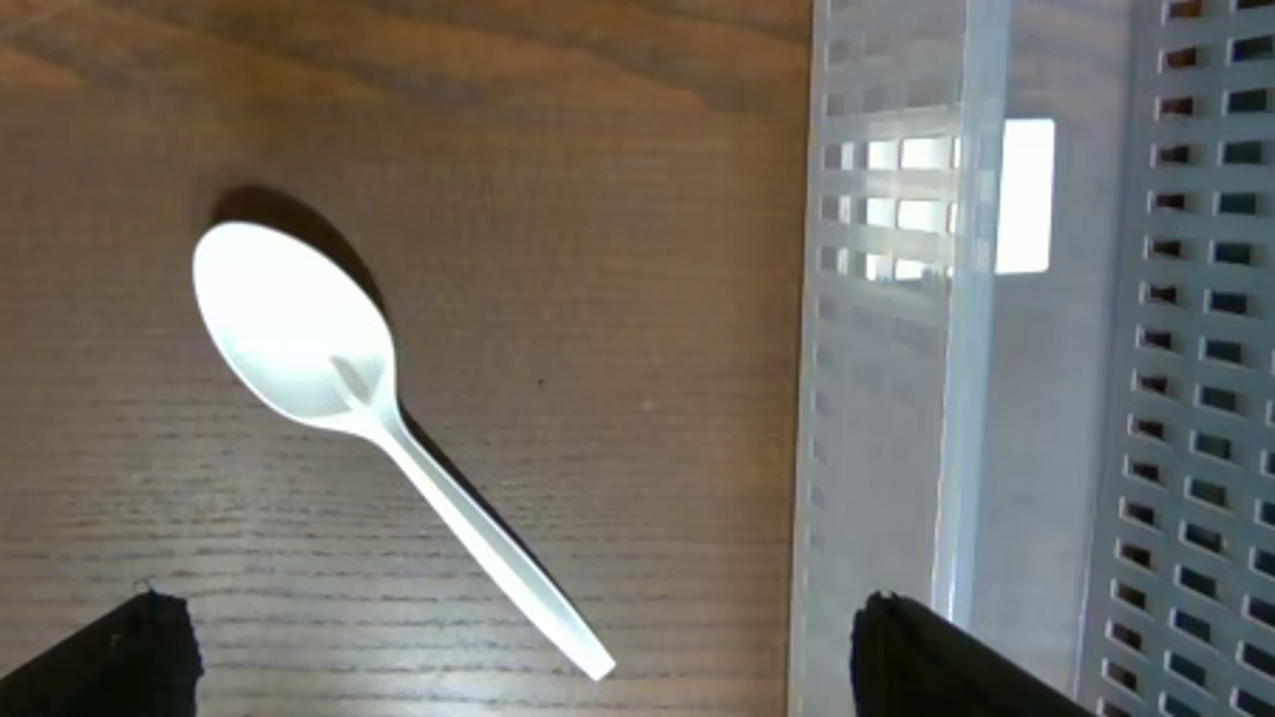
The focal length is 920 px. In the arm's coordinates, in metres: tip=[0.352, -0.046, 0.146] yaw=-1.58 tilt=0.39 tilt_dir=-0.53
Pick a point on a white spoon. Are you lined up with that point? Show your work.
White spoon: pixel (344, 386)
Going straight down, the gripper lands at: (394, 377)
Offset right in the picture ≈ -0.013 m
Offset up in the picture ≈ -0.002 m
Picture right, in the arm's axes = (cos(yaw), sin(yaw)) = (cos(-1.58), sin(-1.58)) = (-0.009, -1.000)
Picture up, in the arm's axes = (-sin(yaw), cos(yaw)) = (1.000, -0.009)
Move = offset right × picture right + offset up × picture up = -0.013 × (-0.009, -1.000) + (-0.002) × (1.000, -0.009) = (-0.002, 0.013) m
Goal = tip + move = (0.352, -0.046) + (-0.002, 0.013) = (0.350, -0.033) m
Distance to move = √((-0.002)² + 0.013²) = 0.013 m
Lined up (within 0.02 m)? 0.013 < 0.02, so yes
